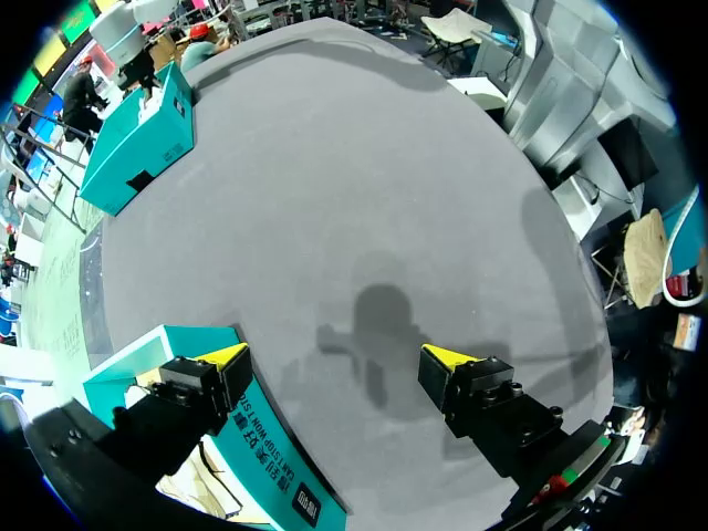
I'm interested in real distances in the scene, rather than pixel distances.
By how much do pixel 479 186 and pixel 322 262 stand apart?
0.283 m

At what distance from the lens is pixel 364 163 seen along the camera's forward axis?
346 mm

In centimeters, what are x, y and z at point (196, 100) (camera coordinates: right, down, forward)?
(-44.0, -48.2, 44.8)

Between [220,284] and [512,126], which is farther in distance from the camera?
[512,126]

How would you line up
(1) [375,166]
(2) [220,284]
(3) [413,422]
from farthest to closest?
(1) [375,166] → (2) [220,284] → (3) [413,422]

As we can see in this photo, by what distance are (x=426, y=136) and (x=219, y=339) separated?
1.479ft

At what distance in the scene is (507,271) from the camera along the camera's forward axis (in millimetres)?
293

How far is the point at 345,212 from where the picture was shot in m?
0.327

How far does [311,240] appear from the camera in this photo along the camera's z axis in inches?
12.58

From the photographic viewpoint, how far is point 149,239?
0.341m

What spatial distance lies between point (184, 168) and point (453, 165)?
52.3 centimetres

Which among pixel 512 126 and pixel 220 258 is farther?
pixel 512 126

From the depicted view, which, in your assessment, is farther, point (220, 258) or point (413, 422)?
point (220, 258)

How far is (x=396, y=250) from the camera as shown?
1.016 ft

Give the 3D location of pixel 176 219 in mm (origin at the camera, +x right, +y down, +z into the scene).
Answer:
(-316, -84, 345)

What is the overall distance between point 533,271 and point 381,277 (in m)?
0.257

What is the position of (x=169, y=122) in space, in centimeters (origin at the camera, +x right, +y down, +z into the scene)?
(-34.5, -27.8, 29.2)

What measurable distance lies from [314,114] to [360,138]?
0.377 ft

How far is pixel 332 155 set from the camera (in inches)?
13.92

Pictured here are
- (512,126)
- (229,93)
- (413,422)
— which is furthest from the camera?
(512,126)

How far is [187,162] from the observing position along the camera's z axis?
37.9 centimetres

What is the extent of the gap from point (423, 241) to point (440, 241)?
0.026m

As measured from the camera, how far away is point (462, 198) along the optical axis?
324 mm
